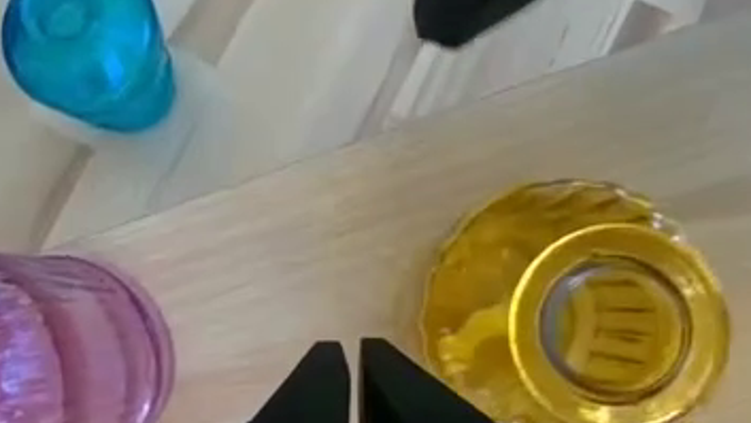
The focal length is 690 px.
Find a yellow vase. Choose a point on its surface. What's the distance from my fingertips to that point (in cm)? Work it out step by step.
Where the fingertips would meet: pixel (352, 369), depth ≈ 10.9 cm
Yellow vase: pixel (575, 317), depth ≈ 12.0 cm
Ahead = object depth − fingertip depth = 12.0 − 10.9 = 1.1 cm
Right of the fingertips ≈ 4.0 cm
Down from the fingertips ≈ -0.7 cm
Distance = √(ahead² + right² + down²) = √(1.1² + 4.0² + (-0.7)²) = 4.2 cm
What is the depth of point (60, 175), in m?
0.376
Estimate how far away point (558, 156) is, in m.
0.214
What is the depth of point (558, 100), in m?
0.215
